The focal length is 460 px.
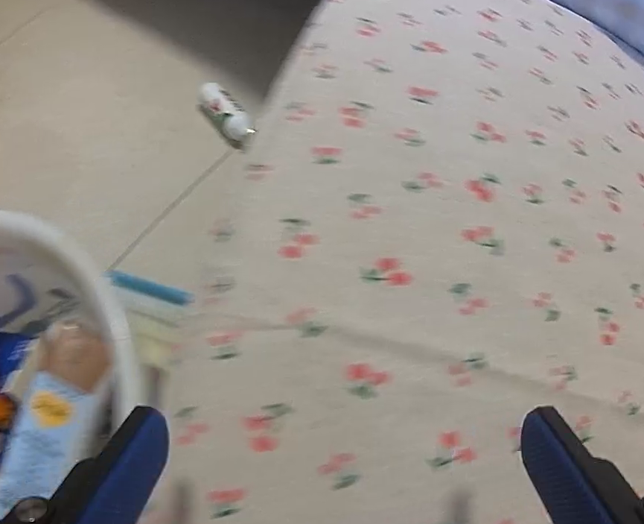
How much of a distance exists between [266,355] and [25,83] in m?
0.738

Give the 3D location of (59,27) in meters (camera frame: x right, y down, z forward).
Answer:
(-0.496, -0.447, 0.679)

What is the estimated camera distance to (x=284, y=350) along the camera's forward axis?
17.2cm

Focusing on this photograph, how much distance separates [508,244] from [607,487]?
0.458ft

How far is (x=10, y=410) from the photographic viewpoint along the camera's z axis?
0.689 feet

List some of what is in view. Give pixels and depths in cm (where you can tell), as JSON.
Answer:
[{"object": "small white bottle", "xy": [226, 114], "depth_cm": 60.5}, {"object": "blue-green packet", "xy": [150, 293]}]

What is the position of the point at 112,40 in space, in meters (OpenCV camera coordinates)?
(-0.363, -0.384, 0.667)

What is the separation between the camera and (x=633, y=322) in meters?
0.186

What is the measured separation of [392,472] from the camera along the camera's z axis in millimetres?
151

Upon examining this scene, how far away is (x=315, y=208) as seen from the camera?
0.658ft

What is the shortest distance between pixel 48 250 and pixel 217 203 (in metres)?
0.372

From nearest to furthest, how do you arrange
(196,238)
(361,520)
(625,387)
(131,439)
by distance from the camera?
(131,439)
(361,520)
(625,387)
(196,238)

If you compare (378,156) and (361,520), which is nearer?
(361,520)

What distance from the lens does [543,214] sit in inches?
8.08

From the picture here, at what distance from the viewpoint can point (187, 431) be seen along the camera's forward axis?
0.158 metres

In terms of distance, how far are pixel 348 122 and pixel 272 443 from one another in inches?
6.09

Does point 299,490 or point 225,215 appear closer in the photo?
point 299,490

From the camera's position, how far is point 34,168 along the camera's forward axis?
0.549 meters
